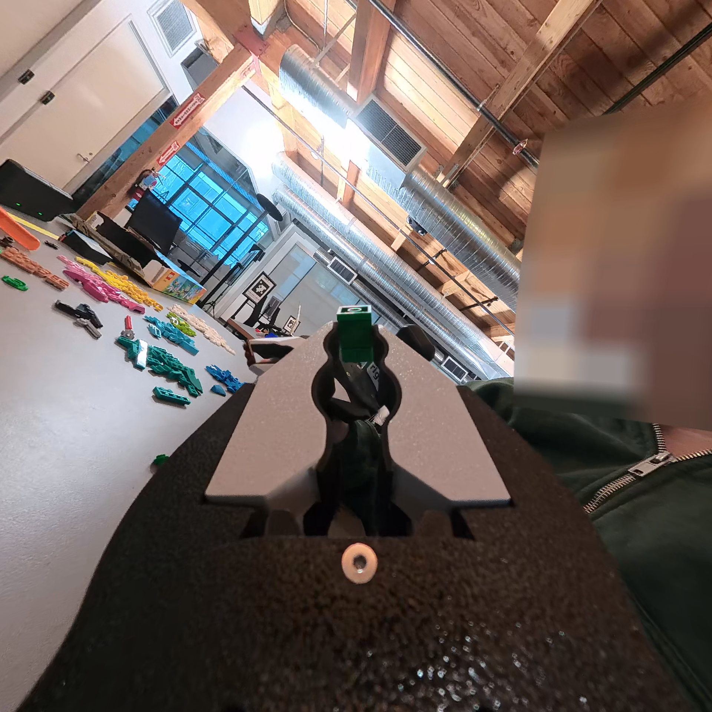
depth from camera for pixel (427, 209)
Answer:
297 cm
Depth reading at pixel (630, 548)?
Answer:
20 cm
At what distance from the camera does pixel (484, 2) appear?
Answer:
209 cm
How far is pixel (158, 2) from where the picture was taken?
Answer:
337 cm
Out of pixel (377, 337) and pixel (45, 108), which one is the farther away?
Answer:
Pixel (45, 108)
